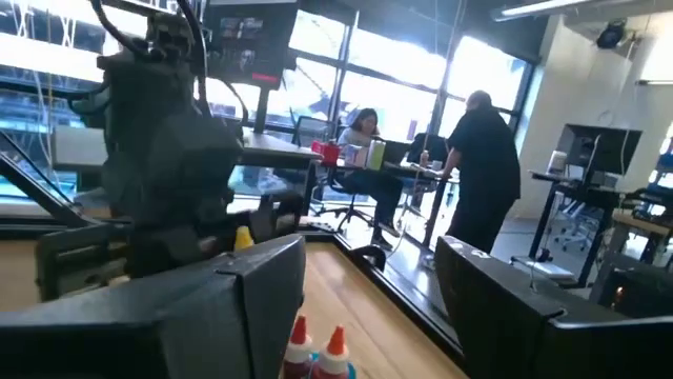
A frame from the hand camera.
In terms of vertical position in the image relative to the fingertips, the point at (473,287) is further down.
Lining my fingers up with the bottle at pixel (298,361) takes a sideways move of 2.0in left.
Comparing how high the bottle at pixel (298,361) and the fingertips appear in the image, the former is lower.
